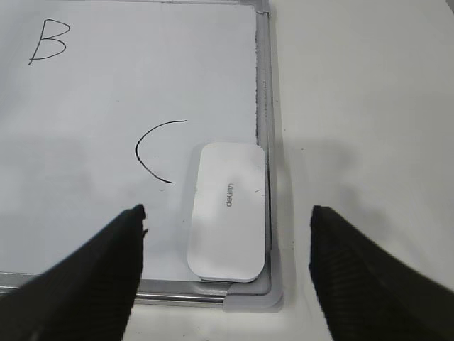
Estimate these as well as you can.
range to the eraser from gripper tips: 0.168 m
